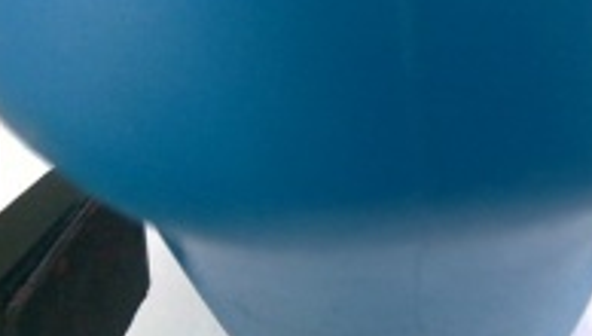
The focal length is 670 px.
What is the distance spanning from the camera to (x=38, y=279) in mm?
72

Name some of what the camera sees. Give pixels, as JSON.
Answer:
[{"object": "bottle", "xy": [386, 84]}]

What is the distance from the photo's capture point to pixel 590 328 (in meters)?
0.169

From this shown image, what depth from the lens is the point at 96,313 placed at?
0.087m

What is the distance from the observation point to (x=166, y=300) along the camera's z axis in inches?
7.57

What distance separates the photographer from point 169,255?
20.0 cm

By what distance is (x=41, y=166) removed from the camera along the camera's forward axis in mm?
220
